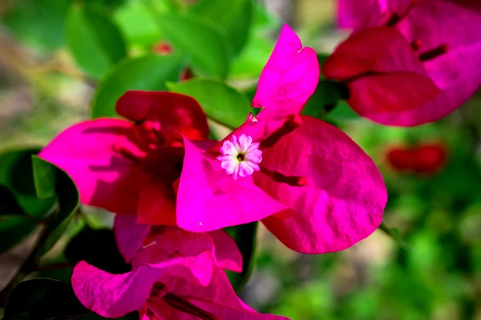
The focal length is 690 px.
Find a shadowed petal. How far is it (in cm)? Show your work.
Position in the image: (325, 190)
Opposite edges: (302, 116), (344, 247)
Size in pixels = sqrt((344 - 302)**2 + (247 - 116)**2) = 138 px
Actual size ~ 2.5 cm
Depth = focal length * actual size / size in pixels = 690 * 2.5 / 138 = 12.5 cm
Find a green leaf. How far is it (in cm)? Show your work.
Position in the image: (62, 193)
Opposite edges: (50, 163), (59, 238)
Size in pixels = sqrt((59 - 50)**2 + (238 - 163)**2) = 76 px
Actual size ~ 1.4 cm
Depth = focal length * actual size / size in pixels = 690 * 1.4 / 76 = 12.7 cm
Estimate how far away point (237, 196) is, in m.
0.116
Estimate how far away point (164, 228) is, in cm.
12.5
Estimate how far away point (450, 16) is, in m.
0.140
